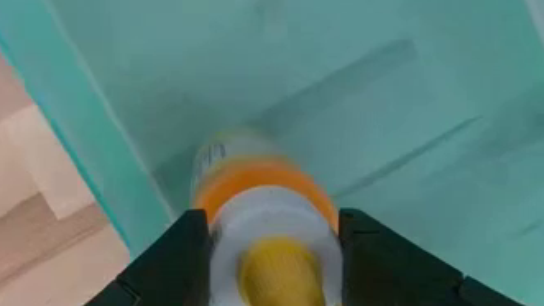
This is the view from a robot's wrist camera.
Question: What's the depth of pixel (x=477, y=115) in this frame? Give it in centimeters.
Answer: About 22.7 centimeters.

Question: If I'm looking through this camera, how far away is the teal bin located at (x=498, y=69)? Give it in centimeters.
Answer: Somewhere near 22.6 centimeters.

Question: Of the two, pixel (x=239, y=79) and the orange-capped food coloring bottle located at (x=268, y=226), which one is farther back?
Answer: Pixel (x=239, y=79) is the more distant one.

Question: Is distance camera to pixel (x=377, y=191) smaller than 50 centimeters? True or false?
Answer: true

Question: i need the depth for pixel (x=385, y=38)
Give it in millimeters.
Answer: About 215 millimeters.

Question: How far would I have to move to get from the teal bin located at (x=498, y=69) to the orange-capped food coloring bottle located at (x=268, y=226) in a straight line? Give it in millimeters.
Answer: That's roughly 166 millimeters.

